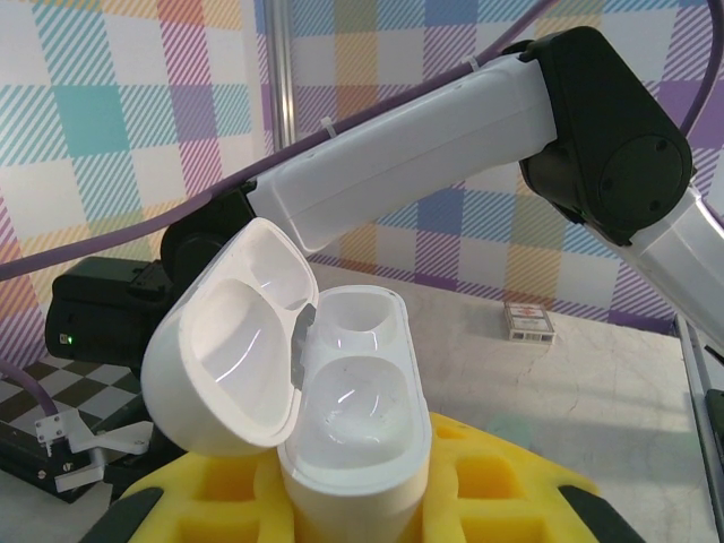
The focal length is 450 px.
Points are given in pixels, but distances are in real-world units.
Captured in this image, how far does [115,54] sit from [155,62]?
0.211 feet

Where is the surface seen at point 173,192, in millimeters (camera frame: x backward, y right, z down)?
(-727, -299, -132)

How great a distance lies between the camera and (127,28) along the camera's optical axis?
2.008ft

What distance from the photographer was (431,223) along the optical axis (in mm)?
844

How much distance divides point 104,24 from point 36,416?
0.498 meters

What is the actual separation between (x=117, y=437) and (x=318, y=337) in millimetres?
293

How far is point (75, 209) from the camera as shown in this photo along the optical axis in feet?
1.946

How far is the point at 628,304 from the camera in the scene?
0.718 metres

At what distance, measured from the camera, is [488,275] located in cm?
82.2

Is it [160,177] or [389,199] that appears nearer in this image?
[389,199]

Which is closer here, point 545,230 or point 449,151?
point 449,151

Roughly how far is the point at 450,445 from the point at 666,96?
72.1cm

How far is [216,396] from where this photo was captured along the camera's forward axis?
51 millimetres

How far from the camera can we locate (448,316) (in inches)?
27.26

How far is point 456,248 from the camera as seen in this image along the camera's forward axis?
2.743 ft

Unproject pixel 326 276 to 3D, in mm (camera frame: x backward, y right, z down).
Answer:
(-845, -55, 7)

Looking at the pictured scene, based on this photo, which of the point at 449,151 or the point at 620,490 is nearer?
the point at 449,151
